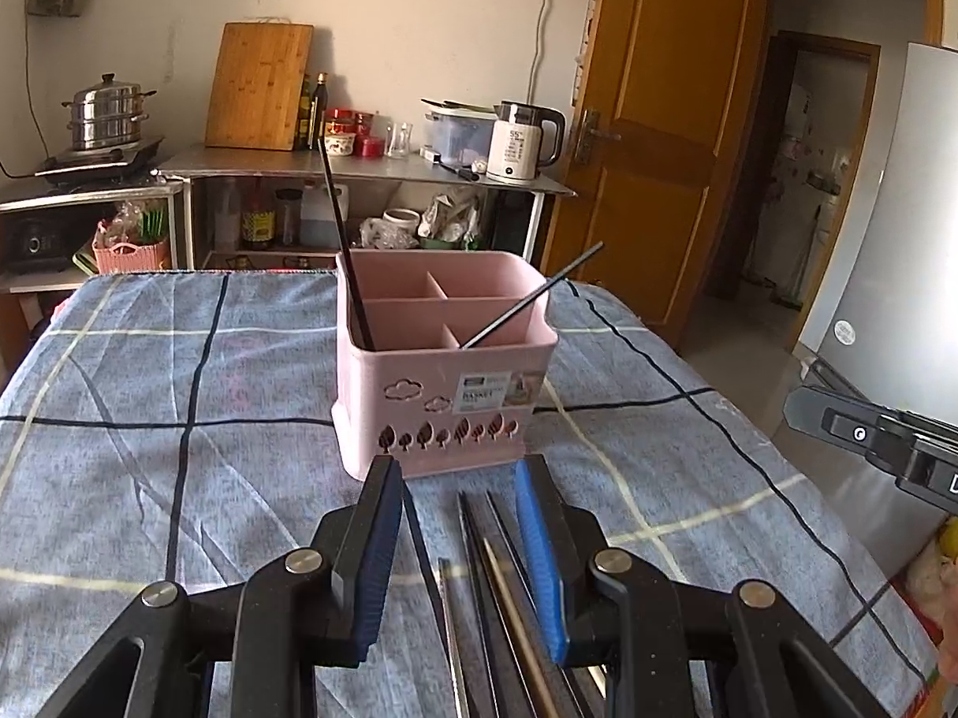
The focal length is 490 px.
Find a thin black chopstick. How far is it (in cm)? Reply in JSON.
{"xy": [571, 682], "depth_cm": 22.0}
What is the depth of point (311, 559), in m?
0.08
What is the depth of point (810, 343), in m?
2.39
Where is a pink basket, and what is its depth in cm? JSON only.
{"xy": [426, 402], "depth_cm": 32.5}
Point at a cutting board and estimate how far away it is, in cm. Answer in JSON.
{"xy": [260, 67], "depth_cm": 128.5}
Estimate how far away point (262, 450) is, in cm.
34.0
